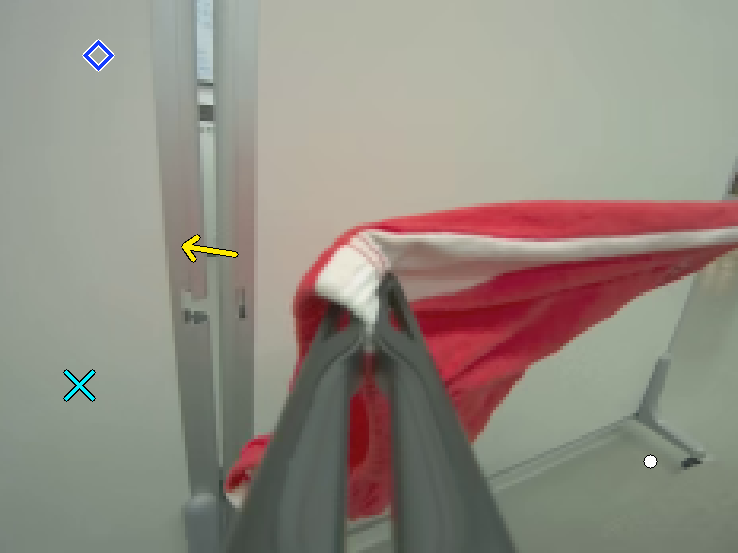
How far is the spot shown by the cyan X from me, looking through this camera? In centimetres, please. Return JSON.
{"answer_cm": 34.5}
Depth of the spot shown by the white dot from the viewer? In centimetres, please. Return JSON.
{"answer_cm": 89.2}
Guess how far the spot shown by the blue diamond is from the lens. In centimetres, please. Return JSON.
{"answer_cm": 26.6}
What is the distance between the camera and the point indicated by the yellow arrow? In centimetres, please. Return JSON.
{"answer_cm": 34.2}
